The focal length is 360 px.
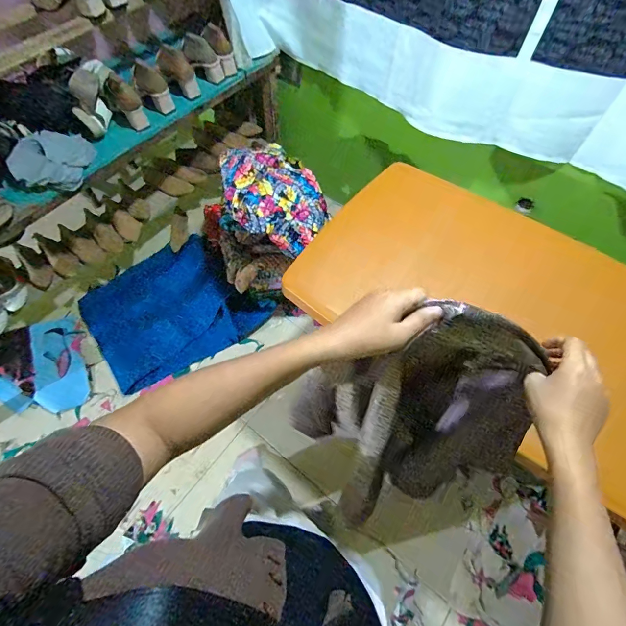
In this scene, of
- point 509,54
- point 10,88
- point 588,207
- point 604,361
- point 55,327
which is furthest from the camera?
point 55,327

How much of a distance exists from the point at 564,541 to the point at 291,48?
141.9 cm

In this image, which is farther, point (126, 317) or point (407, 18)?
point (126, 317)

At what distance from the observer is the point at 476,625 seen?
1.005 metres

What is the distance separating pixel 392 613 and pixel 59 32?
1787 millimetres

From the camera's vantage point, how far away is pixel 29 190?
93.9cm

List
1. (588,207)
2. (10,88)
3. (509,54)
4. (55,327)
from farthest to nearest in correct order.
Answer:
(55,327)
(588,207)
(10,88)
(509,54)

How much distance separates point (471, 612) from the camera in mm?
1021

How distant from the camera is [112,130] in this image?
1047mm

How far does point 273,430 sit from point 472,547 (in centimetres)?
69.2

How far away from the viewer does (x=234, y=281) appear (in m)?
1.243

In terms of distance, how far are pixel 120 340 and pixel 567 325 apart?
1.459 metres

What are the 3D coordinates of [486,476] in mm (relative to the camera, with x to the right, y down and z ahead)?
(543, 509, 1149)

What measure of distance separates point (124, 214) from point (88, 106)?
481 millimetres

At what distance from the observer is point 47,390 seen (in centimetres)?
128.7

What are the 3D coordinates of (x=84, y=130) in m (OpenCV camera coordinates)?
(-0.643, -0.517, 0.998)

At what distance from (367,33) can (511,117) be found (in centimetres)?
47.7

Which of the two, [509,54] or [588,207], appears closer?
[509,54]

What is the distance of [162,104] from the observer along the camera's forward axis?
1.059 m

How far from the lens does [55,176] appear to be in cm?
94.6

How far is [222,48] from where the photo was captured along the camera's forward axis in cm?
113.7

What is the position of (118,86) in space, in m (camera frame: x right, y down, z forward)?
(-0.558, -0.652, 1.010)

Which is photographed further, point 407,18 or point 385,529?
point 385,529
